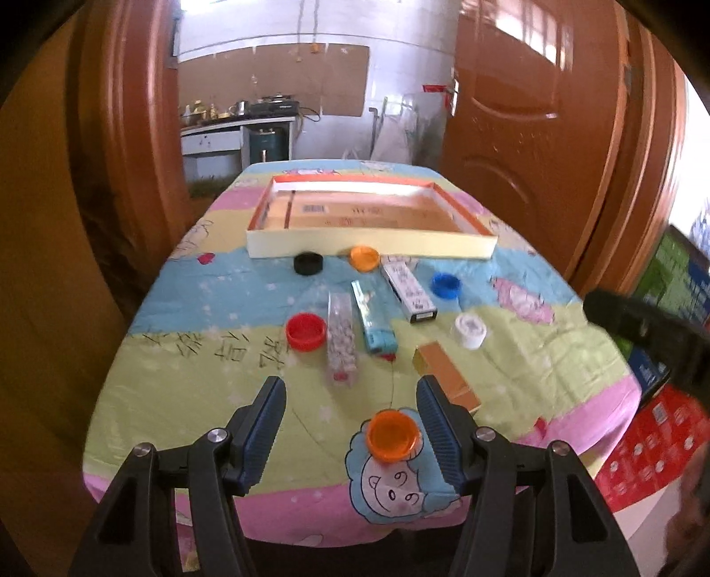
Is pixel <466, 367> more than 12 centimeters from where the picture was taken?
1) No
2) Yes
2)
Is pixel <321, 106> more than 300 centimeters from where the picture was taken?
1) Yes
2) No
2)
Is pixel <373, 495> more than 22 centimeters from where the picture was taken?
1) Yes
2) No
2)
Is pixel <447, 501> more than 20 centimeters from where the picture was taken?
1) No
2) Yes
1)
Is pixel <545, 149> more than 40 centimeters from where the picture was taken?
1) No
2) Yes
2)
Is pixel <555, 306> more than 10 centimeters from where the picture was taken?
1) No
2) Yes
2)
